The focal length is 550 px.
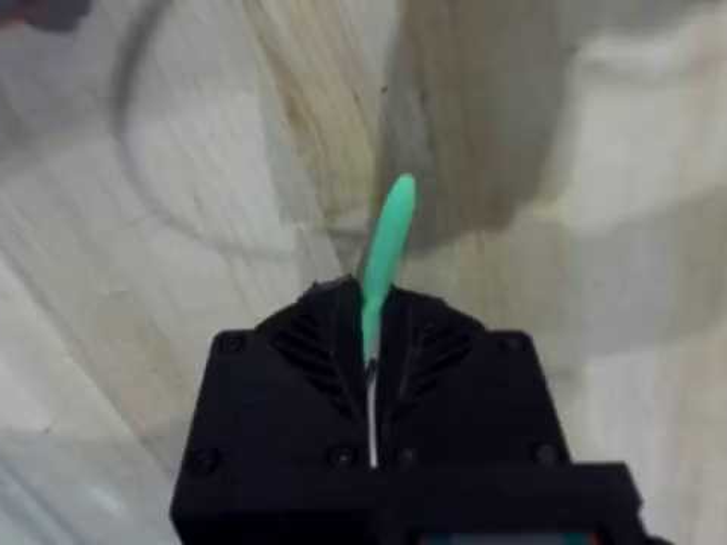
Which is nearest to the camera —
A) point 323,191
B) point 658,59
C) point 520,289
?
point 658,59

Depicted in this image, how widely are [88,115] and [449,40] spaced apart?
0.417 ft

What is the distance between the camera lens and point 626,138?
0.19 meters

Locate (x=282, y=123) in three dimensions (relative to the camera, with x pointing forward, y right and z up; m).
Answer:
(0.194, -0.028, 0.052)

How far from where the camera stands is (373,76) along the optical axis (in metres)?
0.18

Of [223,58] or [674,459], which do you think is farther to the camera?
[674,459]

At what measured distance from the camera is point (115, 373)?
27.0 centimetres

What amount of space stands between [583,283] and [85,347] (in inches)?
8.87

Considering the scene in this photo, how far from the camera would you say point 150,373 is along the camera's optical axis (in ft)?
0.88

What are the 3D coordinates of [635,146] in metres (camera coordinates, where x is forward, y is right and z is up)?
(0.192, 0.095, 0.044)

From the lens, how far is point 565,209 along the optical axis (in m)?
0.21

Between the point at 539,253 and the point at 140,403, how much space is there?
20.6cm

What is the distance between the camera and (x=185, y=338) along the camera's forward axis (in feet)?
0.84

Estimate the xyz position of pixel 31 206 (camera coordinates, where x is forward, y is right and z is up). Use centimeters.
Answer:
(21.9, -13.1, 2.6)

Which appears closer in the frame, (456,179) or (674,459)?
(456,179)

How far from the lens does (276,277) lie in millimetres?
233

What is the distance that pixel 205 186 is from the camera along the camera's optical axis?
0.688 feet

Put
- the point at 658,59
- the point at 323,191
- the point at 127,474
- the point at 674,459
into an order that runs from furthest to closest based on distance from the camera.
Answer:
the point at 127,474 → the point at 674,459 → the point at 323,191 → the point at 658,59

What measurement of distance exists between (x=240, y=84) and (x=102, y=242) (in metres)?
0.09

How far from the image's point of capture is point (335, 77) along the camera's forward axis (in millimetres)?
183

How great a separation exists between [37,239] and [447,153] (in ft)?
0.55

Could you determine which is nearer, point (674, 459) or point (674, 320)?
point (674, 320)

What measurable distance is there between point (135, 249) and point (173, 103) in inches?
2.64
